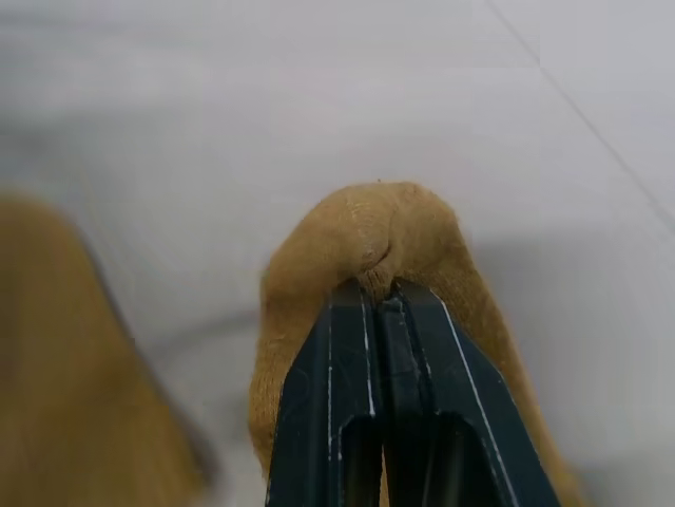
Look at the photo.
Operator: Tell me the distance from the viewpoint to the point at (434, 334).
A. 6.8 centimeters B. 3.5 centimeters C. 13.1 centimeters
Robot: A.
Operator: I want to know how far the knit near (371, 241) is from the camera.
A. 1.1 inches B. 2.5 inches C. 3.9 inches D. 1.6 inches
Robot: C.
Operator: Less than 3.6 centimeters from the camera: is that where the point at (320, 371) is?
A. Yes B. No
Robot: B.
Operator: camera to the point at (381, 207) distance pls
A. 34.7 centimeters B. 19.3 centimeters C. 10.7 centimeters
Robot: C.
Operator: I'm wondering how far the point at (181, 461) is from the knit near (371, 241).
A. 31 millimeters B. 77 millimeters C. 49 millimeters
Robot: B.
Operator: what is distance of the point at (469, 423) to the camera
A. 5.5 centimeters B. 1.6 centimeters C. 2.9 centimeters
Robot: A.
